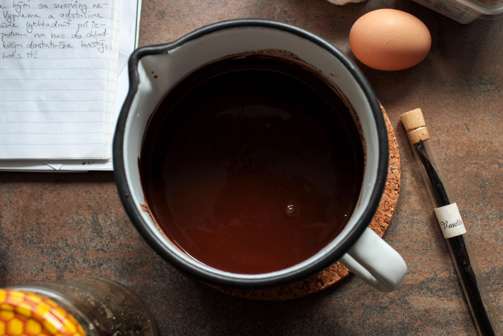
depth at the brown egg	374 millimeters
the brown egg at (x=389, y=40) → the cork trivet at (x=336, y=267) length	173 millimeters
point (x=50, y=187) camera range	409 millimeters
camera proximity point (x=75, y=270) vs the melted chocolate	the melted chocolate
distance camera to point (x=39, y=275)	402 millimeters
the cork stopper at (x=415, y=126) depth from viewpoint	391 millimeters
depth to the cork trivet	373 millimeters
